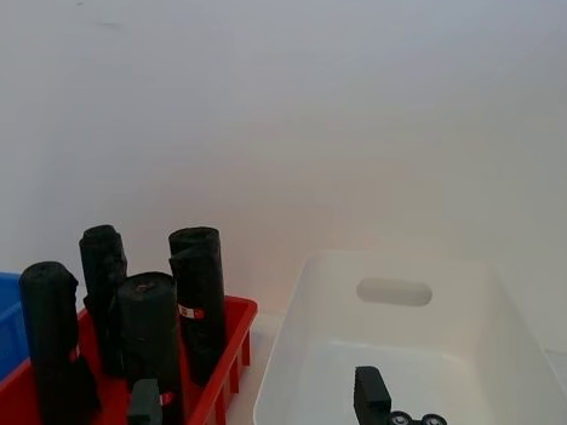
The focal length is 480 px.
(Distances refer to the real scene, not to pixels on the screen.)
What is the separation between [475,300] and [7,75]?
61.7 centimetres

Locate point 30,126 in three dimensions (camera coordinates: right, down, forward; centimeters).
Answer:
(-33.1, -11.3, 60.7)

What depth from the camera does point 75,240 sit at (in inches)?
25.62

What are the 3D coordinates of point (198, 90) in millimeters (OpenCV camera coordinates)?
(-98, -139, 547)

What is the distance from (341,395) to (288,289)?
16.6 centimetres

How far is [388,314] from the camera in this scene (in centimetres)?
53.7

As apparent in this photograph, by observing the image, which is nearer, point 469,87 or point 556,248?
point 469,87

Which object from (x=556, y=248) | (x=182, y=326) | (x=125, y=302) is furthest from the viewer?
(x=556, y=248)

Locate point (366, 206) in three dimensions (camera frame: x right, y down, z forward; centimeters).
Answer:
(9.3, -0.6, 54.9)

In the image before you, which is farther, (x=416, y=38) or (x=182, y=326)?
(x=416, y=38)

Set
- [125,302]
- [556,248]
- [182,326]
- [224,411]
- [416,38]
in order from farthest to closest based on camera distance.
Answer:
[556,248]
[416,38]
[182,326]
[224,411]
[125,302]

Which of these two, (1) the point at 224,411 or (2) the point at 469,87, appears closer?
(1) the point at 224,411

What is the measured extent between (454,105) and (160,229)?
376 mm

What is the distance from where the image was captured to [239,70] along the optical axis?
531 mm

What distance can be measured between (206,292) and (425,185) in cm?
26.2

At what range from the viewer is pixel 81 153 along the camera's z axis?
23.79 inches

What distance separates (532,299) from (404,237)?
0.156m

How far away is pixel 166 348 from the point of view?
344 millimetres

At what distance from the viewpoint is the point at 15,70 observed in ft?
1.922

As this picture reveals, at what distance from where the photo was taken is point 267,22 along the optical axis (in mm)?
509

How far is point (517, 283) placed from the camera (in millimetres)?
542

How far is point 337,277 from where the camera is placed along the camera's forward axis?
1.757ft

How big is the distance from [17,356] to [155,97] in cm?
33.2
